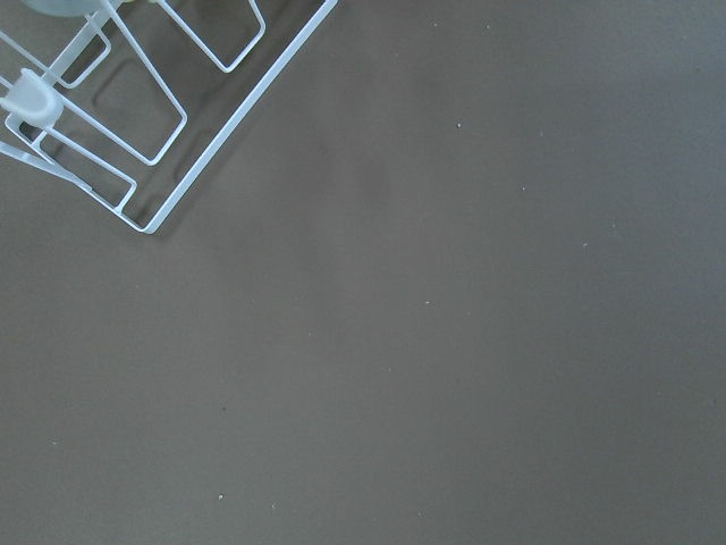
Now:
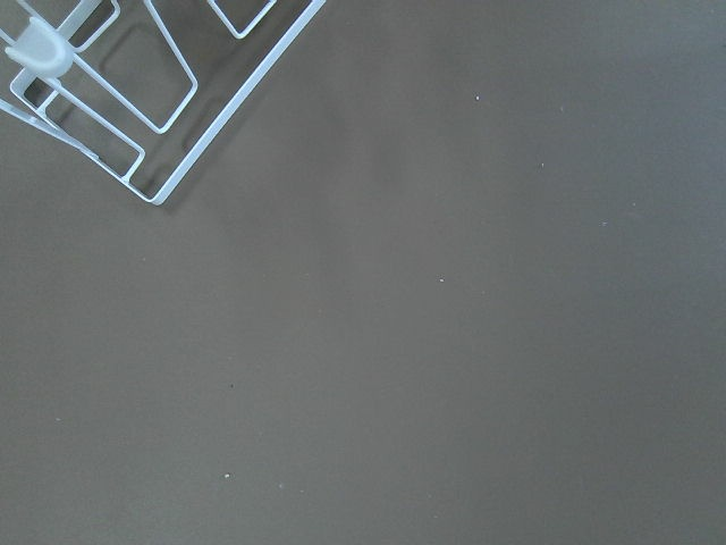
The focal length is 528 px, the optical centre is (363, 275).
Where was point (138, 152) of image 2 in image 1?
[130, 184]
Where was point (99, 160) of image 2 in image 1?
[92, 192]
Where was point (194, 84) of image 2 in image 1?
[183, 117]
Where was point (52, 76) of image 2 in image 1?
[42, 123]
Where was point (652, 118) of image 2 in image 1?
[629, 141]
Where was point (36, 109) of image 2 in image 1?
[31, 143]
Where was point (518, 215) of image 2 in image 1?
[501, 237]
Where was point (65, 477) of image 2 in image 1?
[62, 501]
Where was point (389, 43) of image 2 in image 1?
[372, 74]
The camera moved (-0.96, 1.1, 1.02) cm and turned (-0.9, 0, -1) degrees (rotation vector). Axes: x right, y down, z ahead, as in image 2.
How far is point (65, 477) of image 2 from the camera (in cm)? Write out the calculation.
Match in image 1: (62, 501)
Lens distortion: small
Corrected for the turn = (62, 501) rotated by (0.9, 0, 1) degrees = (60, 486)
Disparity in y = 486 - 477 = 9 px, too small to triangulate
Estimated depth ~ 36.9 cm
